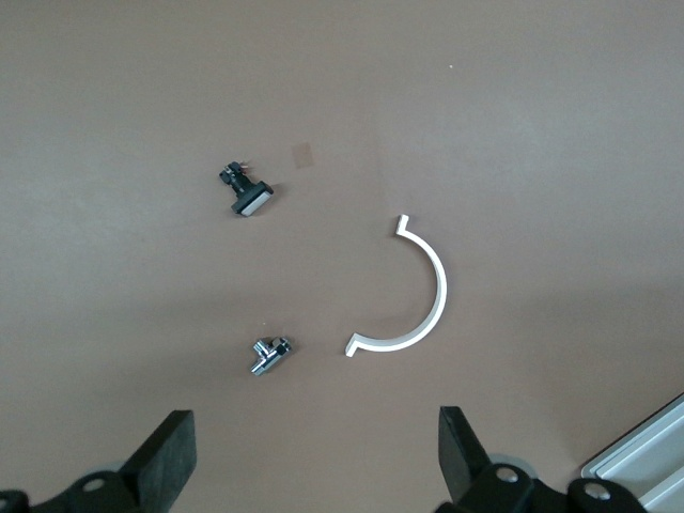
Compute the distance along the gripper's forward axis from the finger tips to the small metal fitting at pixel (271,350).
0.367 m
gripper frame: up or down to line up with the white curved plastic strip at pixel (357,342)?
Down
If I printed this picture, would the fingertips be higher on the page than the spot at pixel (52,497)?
Yes
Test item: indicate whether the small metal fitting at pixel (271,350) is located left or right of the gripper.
Left
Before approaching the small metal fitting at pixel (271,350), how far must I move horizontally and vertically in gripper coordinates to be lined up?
Left 0.086 m / down 0.086 m
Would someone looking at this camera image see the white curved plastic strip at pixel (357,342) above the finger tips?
Yes
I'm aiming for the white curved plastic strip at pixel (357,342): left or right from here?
Right
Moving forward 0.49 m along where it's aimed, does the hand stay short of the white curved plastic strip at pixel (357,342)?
No
